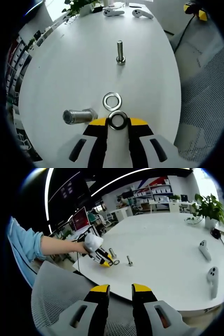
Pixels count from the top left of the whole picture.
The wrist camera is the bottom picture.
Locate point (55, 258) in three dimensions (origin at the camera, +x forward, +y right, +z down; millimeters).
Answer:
(3441, -3854, 422)

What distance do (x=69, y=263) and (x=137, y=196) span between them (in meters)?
5.697

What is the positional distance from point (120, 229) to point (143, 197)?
488.9 centimetres

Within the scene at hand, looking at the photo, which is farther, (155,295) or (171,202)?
(171,202)

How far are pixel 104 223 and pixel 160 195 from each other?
408.8 cm

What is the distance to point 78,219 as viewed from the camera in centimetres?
80.3

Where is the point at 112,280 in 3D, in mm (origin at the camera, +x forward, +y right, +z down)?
(320, -20, 128)

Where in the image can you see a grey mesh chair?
[56,294]

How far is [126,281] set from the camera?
28.8 centimetres

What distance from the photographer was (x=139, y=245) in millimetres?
445

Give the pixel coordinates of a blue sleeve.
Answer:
(22,246)

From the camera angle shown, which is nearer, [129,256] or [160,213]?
[129,256]

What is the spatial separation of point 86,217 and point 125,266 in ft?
2.293

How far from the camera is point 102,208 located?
4940 mm

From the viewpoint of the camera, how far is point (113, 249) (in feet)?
1.718

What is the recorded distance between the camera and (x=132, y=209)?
11.403ft

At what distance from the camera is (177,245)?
30.9 cm

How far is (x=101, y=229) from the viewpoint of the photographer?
2.728 metres

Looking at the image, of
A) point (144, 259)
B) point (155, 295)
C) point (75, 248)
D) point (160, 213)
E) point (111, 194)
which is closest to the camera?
point (155, 295)
